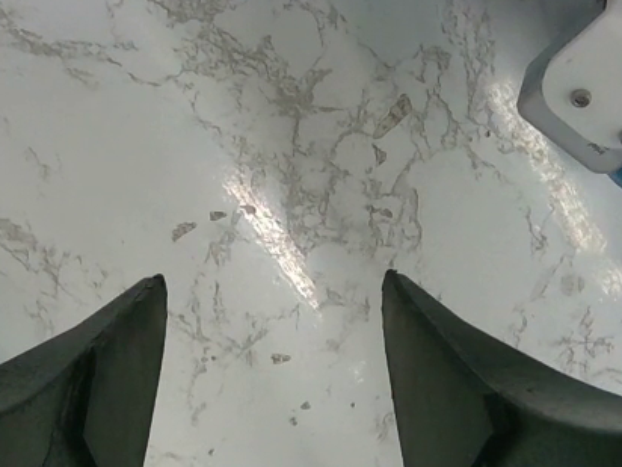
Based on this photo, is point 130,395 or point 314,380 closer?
point 130,395

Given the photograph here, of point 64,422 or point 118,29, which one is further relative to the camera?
point 118,29

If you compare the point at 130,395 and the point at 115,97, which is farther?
the point at 115,97

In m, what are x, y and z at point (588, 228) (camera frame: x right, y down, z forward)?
(0.147, -0.003, 0.322)

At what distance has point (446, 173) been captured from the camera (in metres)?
0.31

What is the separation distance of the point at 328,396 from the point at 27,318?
0.18 metres

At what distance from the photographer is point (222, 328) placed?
337 mm

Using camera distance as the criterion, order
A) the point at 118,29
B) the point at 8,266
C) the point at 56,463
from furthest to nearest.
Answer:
1. the point at 8,266
2. the point at 118,29
3. the point at 56,463

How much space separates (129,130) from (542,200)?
22.2cm

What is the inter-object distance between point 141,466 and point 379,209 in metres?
0.22

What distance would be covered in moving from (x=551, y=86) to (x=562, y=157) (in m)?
0.14

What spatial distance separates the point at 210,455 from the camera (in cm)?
35.9

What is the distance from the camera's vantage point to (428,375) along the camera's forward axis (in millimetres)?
104

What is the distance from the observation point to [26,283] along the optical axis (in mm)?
329

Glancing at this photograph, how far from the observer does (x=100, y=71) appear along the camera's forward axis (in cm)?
29.9

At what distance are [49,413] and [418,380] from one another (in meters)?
0.06

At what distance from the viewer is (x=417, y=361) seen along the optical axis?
0.11 m

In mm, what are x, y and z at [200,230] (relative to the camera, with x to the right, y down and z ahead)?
(-61, -2, 322)

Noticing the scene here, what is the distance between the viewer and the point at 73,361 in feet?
0.29

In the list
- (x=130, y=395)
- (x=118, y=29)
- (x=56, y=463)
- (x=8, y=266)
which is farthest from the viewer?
(x=8, y=266)

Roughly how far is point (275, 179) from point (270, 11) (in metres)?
0.09

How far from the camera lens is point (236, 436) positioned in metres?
0.35

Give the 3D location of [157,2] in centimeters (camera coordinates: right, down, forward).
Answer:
(-7.7, -11.7, 29.0)
